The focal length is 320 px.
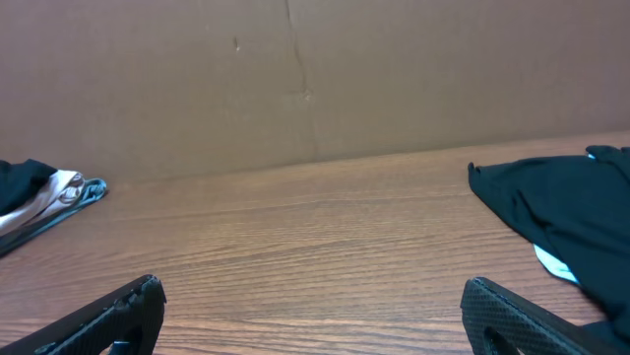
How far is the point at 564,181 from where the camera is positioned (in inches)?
15.73

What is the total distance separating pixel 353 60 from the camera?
55.0 centimetres

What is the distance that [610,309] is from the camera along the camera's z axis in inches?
10.08

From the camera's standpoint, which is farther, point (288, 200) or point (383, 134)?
point (383, 134)

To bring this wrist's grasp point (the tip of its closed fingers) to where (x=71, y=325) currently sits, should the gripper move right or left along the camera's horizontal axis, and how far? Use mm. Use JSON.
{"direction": "left", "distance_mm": 47}

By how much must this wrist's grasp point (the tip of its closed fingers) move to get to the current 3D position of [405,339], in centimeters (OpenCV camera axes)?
(8.1, 10.6, 18.0)

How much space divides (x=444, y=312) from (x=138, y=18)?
62.6 cm

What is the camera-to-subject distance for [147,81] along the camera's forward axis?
59.9cm

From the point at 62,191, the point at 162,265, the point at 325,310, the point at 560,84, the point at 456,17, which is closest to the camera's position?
the point at 325,310

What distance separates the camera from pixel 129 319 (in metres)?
0.078

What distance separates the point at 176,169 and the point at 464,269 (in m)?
0.595

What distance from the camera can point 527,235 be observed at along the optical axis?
13.87 inches

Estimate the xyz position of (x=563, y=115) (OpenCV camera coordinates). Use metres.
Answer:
(0.447, -0.107, 0.561)

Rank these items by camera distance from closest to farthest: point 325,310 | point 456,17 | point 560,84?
point 325,310
point 456,17
point 560,84

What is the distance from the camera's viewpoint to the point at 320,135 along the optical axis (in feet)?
2.059

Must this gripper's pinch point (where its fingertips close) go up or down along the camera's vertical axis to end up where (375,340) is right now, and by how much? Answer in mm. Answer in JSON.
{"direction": "down", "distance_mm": 109}

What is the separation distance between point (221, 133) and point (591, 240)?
58.1cm

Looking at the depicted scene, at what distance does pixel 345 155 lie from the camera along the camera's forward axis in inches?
25.35

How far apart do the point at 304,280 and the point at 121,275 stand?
25.8 centimetres

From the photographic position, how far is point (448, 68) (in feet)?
1.781

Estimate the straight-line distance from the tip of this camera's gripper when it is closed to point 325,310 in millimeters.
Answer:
244

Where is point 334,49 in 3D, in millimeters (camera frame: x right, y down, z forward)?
(38, -216, 545)

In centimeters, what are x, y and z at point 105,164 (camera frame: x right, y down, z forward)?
(-46.5, -2.7, 71.4)

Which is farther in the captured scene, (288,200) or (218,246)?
(288,200)

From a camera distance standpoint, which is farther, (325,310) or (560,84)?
(560,84)

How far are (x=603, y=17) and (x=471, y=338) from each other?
0.633 m

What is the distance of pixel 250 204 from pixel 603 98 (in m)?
0.630
